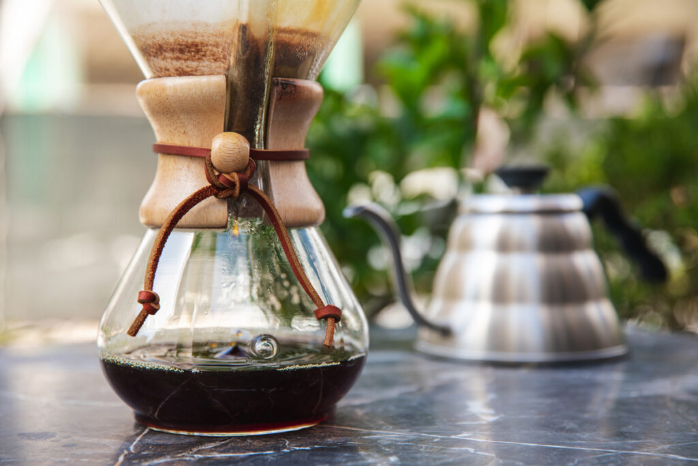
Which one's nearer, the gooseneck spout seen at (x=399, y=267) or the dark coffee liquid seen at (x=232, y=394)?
dark coffee liquid

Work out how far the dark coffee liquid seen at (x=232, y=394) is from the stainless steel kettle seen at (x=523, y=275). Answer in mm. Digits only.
275

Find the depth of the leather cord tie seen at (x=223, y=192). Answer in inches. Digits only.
22.5

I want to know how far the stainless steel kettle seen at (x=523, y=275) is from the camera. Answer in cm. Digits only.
77.4

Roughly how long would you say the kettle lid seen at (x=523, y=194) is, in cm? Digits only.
7.5

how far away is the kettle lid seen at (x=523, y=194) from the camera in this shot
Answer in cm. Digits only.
80.3

